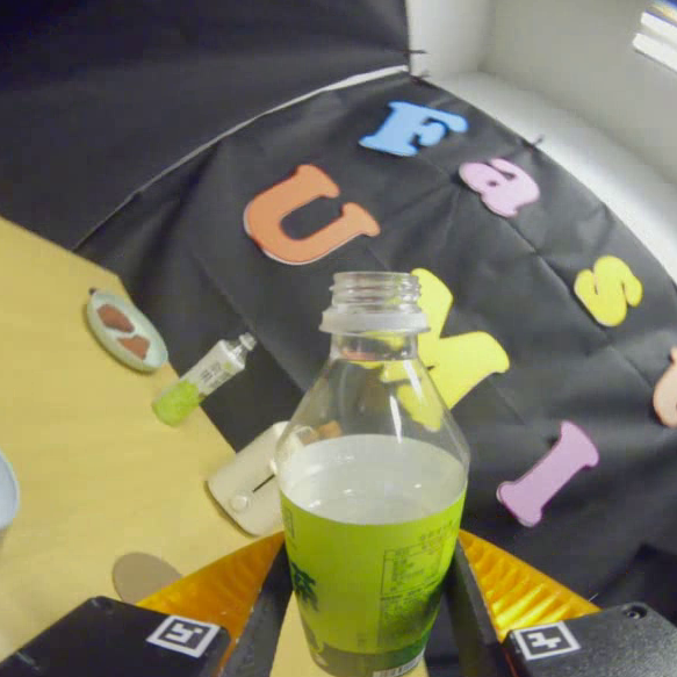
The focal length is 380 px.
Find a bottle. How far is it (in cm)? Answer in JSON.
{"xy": [373, 449], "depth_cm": 9.8}
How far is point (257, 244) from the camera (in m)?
0.835
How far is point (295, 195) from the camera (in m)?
0.858
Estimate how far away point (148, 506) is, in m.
0.354
